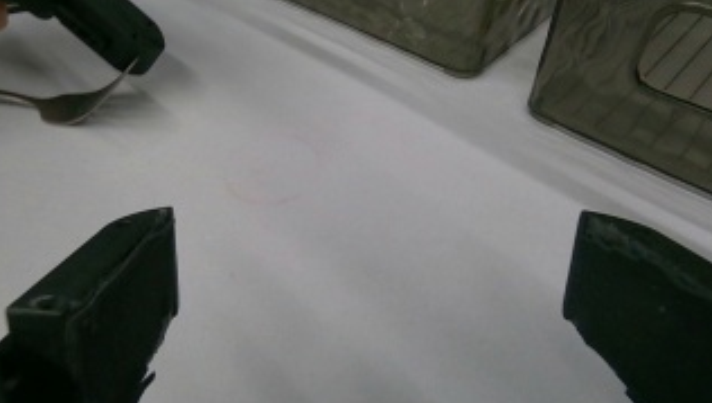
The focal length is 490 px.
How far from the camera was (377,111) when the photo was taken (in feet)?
0.719

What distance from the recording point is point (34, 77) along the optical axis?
244 mm

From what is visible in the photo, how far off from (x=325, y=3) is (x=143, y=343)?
230mm

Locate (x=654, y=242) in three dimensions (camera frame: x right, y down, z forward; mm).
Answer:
(47, 6, 81)

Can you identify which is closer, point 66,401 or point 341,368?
point 66,401

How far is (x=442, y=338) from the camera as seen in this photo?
0.149m

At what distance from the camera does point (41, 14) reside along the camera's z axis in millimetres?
193

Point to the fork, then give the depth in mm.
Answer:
(57, 104), 228 mm

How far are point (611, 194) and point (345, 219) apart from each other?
0.321 ft

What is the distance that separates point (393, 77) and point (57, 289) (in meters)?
0.195

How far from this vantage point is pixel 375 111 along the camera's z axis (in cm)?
21.9

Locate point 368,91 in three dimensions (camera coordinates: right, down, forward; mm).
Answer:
(5, -51, 228)

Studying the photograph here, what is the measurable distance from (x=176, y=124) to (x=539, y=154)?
6.12 inches

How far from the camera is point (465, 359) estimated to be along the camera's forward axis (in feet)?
0.475

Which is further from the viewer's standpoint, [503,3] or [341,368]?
[503,3]

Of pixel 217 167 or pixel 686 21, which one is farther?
pixel 217 167

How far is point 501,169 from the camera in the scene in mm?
195

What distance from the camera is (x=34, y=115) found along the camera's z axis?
0.732ft
